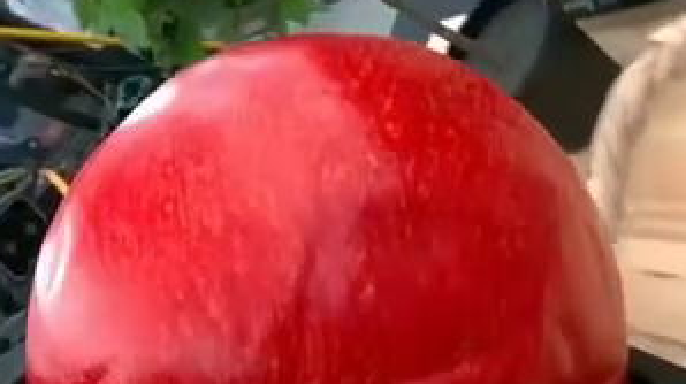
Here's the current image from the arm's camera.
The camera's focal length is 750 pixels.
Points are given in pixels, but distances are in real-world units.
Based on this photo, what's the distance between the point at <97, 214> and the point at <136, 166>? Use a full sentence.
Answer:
The distance from the point at <97, 214> to the point at <136, 166> is 0.7 centimetres.
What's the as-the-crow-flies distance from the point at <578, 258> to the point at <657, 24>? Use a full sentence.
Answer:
The segment joining the point at <578, 258> and the point at <657, 24> has a length of 55.7 centimetres.
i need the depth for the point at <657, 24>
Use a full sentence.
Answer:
The distance between the lens and the point at <657, 24> is 58.5 centimetres.
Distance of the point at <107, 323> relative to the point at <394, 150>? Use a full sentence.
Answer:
The point at <394, 150> and the point at <107, 323> are 3.5 centimetres apart.
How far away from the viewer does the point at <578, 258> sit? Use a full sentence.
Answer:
The point at <578, 258> appears at a camera distance of 8.3 centimetres.
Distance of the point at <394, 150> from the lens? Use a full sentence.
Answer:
Relative to the camera, the point at <394, 150> sits at a depth of 7.8 centimetres.
